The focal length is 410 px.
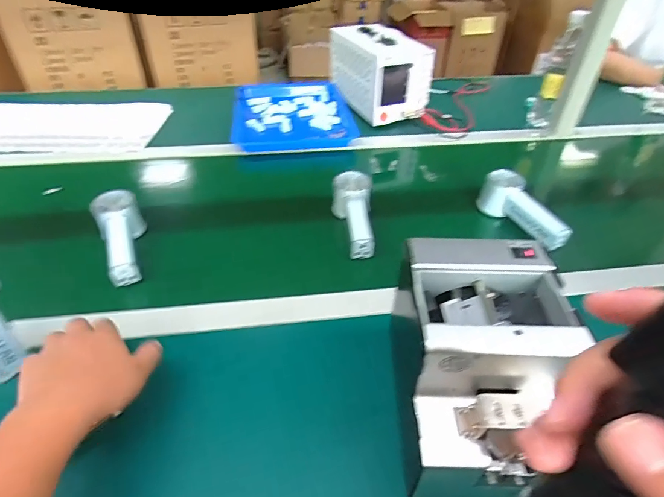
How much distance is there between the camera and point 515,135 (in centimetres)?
100.8

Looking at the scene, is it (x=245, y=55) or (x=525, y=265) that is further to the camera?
(x=245, y=55)

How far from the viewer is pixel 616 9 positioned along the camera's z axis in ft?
2.586

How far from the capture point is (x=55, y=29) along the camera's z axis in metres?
1.426

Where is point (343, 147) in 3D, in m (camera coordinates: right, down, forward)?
(0.025, -0.213, 0.862)

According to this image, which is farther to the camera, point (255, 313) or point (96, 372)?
point (255, 313)

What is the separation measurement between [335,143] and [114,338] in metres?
0.606

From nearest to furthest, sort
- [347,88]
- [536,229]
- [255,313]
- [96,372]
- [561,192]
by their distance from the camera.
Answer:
[96,372], [255,313], [536,229], [347,88], [561,192]

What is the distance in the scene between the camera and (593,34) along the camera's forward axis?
31.76 inches

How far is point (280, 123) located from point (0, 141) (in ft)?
2.110

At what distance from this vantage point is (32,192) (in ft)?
2.818

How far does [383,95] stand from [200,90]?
932mm

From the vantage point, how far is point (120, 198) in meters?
0.603

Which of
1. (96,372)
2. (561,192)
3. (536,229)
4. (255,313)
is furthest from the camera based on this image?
(561,192)

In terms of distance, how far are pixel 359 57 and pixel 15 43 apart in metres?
1.347

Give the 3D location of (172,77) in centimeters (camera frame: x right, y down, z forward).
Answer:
(-63.7, -68.3, 163.1)

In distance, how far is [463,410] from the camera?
319mm

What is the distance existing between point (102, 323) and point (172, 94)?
1378 mm

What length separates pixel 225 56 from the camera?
5.372 ft

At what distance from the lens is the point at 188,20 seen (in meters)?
1.546

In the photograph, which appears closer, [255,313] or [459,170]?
[255,313]

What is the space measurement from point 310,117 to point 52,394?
800mm

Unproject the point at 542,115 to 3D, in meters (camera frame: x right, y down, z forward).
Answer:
(0.494, -0.312, 0.957)
